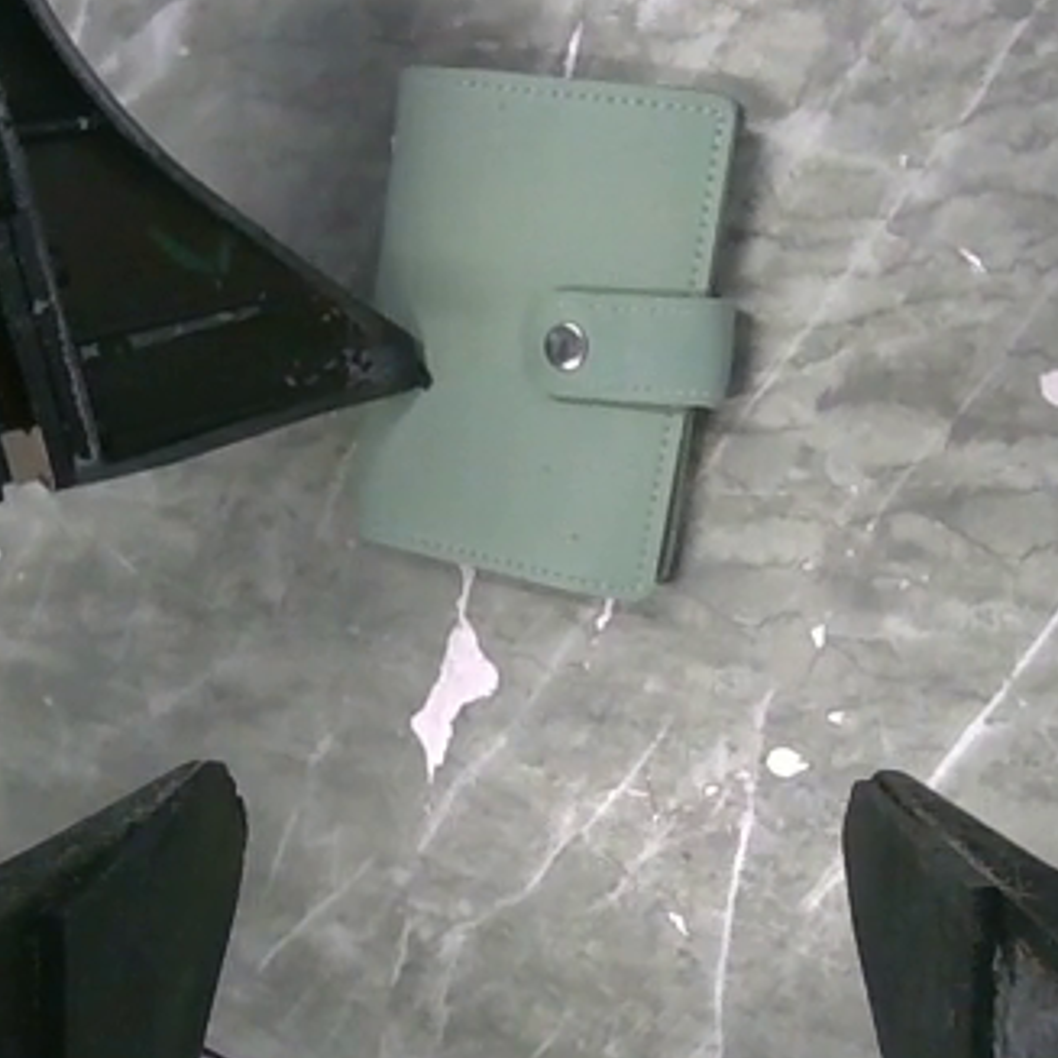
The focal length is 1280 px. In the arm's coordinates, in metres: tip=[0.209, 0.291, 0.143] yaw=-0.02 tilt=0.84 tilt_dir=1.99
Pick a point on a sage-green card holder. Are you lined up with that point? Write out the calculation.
Sage-green card holder: pixel (554, 208)
Going straight down, the gripper lands at: (844, 640)
Error right in the picture ~ -0.060 m
Error up in the picture ~ 0.089 m
Picture right, in the arm's axes = (cos(yaw), sin(yaw)) = (cos(-0.02), sin(-0.02)) = (1.000, -0.020)
Picture up, in the arm's axes = (-sin(yaw), cos(yaw)) = (0.020, 1.000)
Move = error right * picture right + error up * picture up = -0.060 * (1.000, -0.020) + 0.089 * (0.020, 1.000) = (-0.058, 0.090) m
New position = tip + move = (0.209, 0.291) + (-0.058, 0.090) = (0.151, 0.381) m
Distance to move = sqrt((-0.058)**2 + 0.090**2) = 0.107 m
Lined up (within 0.02 m)? 0.107 >= 0.02, so no
